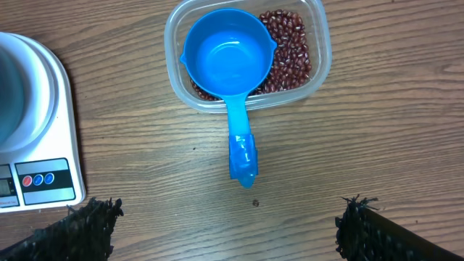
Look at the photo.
Does reaching the scale at (40,175) mean moving the hand left or right? Reply in plain English.
To grasp the scale at (40,175), the jaws have to slide left.

How far are you from the scoop at (229,46)? Measure from the fingertips. [cm] Reply in plain English.
The gap between the jaw tips and the scoop at (229,46) is about 21.5 centimeters.

